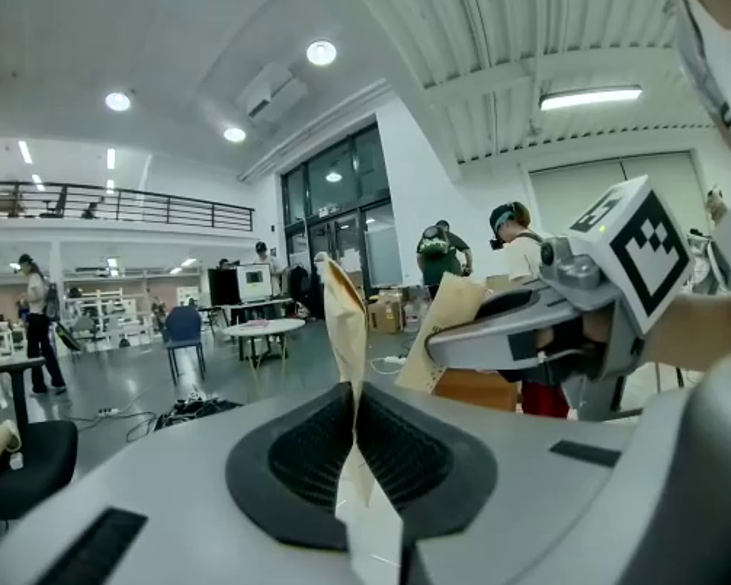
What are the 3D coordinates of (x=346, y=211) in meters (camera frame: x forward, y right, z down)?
(4.752, -0.416, -1.834)

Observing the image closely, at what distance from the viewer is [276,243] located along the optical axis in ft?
18.566

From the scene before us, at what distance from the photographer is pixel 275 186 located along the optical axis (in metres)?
5.583

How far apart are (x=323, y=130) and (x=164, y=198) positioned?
4484 mm

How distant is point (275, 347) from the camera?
311.3 cm

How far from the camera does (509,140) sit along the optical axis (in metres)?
2.480

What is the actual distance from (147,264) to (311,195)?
4.807m

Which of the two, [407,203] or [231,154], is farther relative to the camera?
[231,154]

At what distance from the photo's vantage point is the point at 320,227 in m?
5.247

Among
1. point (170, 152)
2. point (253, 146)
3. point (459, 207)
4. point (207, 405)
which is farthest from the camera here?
point (253, 146)

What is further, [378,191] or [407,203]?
[378,191]

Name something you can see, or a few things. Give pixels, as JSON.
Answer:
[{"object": "beige paper-wrapped toothbrush", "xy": [348, 319]}]

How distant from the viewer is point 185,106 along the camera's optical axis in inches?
122.44

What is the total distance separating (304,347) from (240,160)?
6.063 meters

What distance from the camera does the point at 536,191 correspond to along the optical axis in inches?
110.63

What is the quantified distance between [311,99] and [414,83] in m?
4.245

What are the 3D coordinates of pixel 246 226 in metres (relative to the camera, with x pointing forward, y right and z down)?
(5.963, -3.645, -2.007)

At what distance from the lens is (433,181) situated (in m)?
3.508
